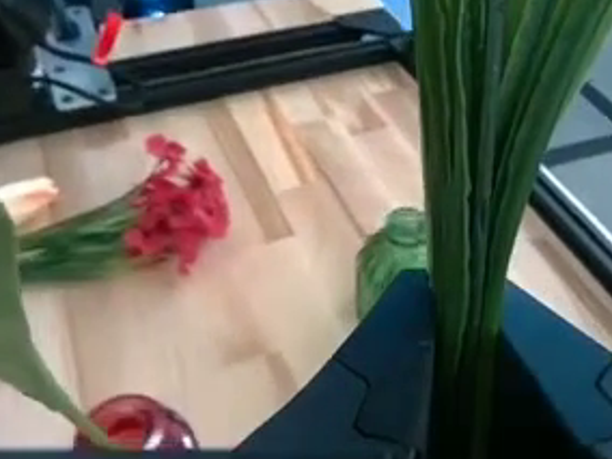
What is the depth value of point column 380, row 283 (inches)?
17.6 in
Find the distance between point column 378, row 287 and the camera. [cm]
45.0 cm
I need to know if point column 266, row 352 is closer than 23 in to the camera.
yes
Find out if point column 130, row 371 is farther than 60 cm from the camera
no
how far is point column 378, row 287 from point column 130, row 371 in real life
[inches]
6.4 in
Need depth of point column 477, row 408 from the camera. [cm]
8.9 cm
